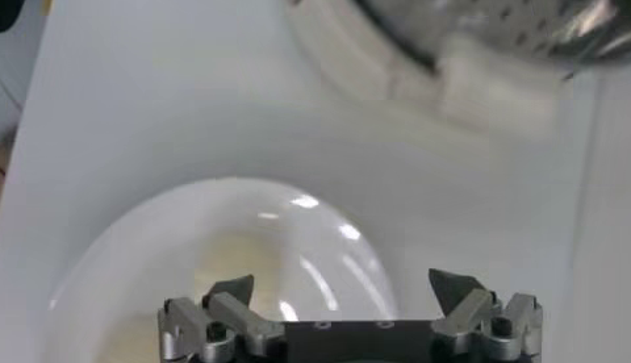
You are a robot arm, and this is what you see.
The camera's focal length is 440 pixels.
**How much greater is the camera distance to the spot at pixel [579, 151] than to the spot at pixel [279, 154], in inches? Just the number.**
4.0

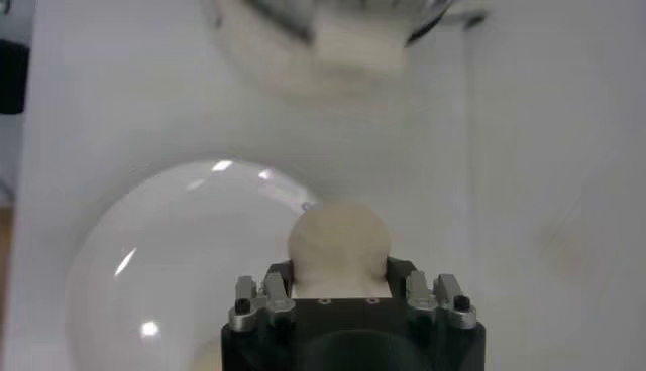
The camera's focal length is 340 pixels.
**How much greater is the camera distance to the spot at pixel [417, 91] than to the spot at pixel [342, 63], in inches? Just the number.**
9.9

